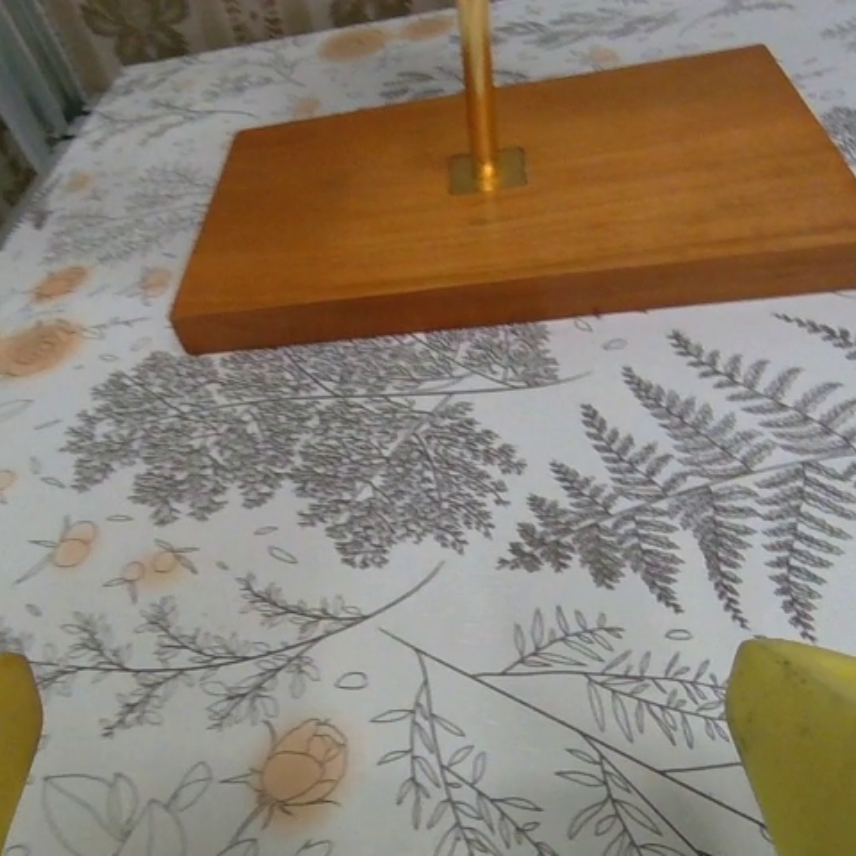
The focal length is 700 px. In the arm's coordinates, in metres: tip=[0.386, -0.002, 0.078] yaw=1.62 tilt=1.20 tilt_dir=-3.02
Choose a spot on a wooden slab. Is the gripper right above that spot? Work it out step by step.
Wooden slab: at (689, 182)
Spot straight below the gripper: (437, 803)
Offset right in the picture ≈ 0.095 m
Offset up in the picture ≈ 0.164 m
Picture right, in the arm's axes = (cos(yaw), sin(yaw)) = (cos(1.62), sin(1.62)) = (-0.049, 0.999)
Picture up, in the arm's axes = (-sin(yaw), cos(yaw)) = (-0.999, -0.049)
Move = offset right × picture right + offset up × picture up = 0.095 × (-0.049, 0.999) + 0.164 × (-0.999, -0.049) = (-0.168, 0.087) m
New position = tip + move = (0.386, -0.002) + (-0.168, 0.087) = (0.218, 0.085) m
Length of the move = √((-0.168)² + 0.087²) = 0.189 m
Lined up (within 0.02 m)? 0.189 ≥ 0.02, so no
